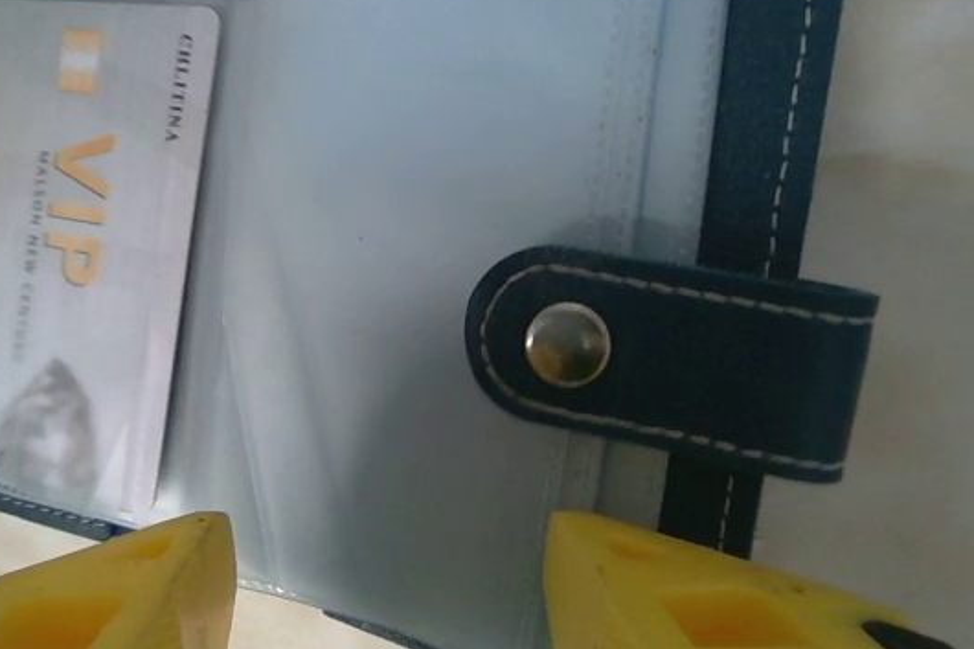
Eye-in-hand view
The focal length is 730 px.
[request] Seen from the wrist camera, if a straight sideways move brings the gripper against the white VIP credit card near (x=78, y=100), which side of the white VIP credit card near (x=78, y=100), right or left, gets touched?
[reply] right
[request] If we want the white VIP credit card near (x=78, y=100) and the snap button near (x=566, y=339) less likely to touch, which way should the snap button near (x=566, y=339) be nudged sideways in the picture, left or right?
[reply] right
